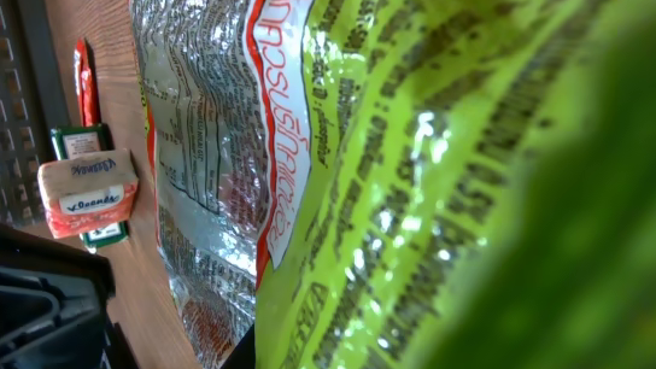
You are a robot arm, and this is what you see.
Depth of the bag at column 405, row 158 from the viewer? A rough figure will do. Say it as you would aloud.

Forty-seven millimetres

Depth of the spot at column 21, row 316 from the viewer? A rough figure will do. Say it as you would aloud.

One hundred twenty millimetres

Depth of the spot at column 242, row 47 from the viewer? A rough figure will do. Say it as you would aloud.

Seventy-three millimetres

Depth of the spot at column 106, row 160 from the viewer? A rough figure will do. Say it as you would aloud.

Two hundred thirty-five millimetres

Depth of the spot at column 620, row 135 from the viewer? A rough figure will do. Say it as you would aloud.

Forty-three millimetres

